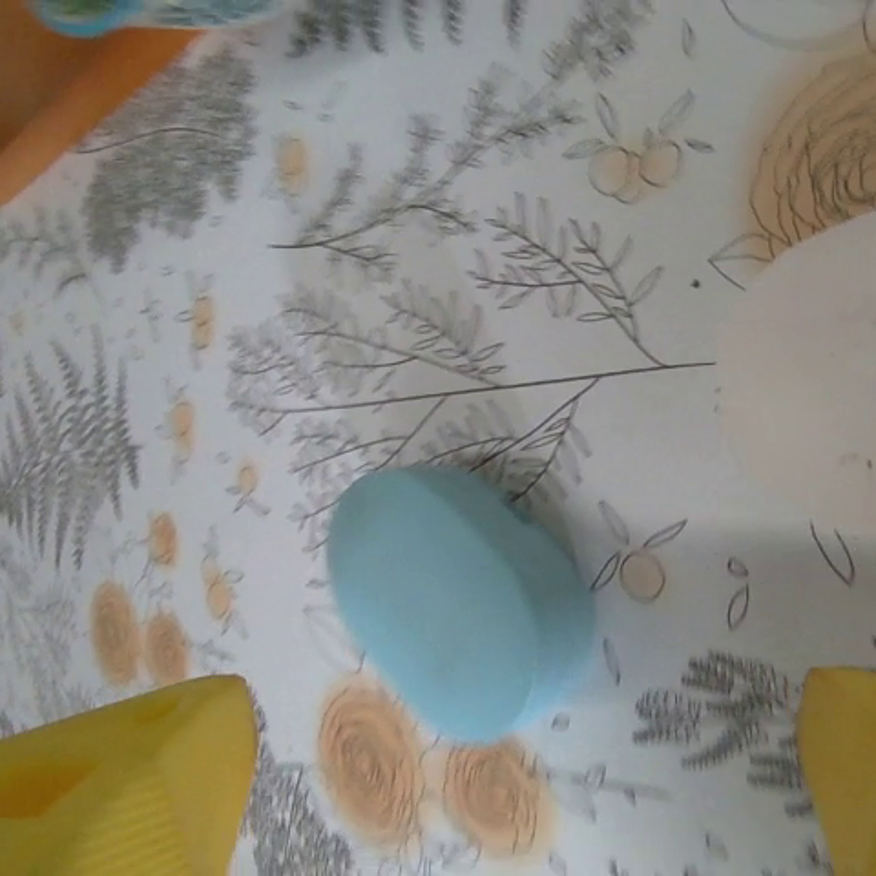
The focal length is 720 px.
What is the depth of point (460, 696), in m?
0.13
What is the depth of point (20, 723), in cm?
33.6
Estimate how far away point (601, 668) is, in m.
0.14
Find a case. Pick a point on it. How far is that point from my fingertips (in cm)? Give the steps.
Where the fingertips would meet: at (527, 708), depth: about 9.3 cm
Case: at (460, 599), depth: about 12.8 cm
Forward = object depth - fingertip depth = 12.8 - 9.3 = 3.5 cm
Right of the fingertips: about -1.1 cm
Down from the fingertips: about -0.7 cm
Straight-line distance = sqrt(forward^2 + right^2 + down^2) = sqrt(3.5^2 + (-1.1)^2 + (-0.7)^2) = 3.7 cm
